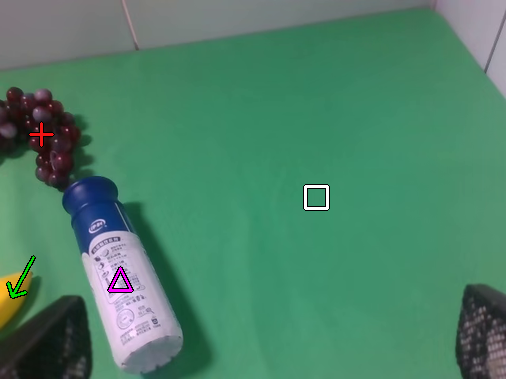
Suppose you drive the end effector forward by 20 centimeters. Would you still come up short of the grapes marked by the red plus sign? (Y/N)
Y.
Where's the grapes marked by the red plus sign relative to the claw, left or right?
Left.
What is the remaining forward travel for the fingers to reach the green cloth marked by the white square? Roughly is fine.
Roughly 31 centimeters.
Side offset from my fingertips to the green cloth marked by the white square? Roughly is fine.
6 centimeters right.
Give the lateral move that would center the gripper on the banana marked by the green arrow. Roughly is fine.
19 centimeters left.
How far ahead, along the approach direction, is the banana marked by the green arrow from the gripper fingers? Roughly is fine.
Roughly 22 centimeters.
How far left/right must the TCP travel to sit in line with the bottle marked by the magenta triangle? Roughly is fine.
10 centimeters left.
